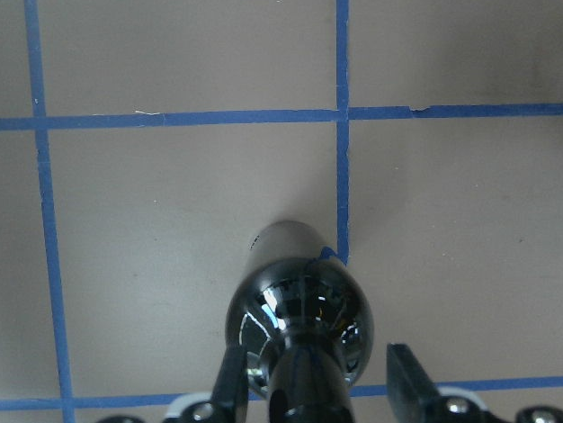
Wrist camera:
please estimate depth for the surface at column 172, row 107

33.2 centimetres

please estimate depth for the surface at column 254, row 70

32.9 centimetres

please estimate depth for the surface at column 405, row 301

35.5 centimetres

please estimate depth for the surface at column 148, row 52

32.6 centimetres

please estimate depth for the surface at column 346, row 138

33.7 centimetres

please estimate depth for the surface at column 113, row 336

35.6 centimetres

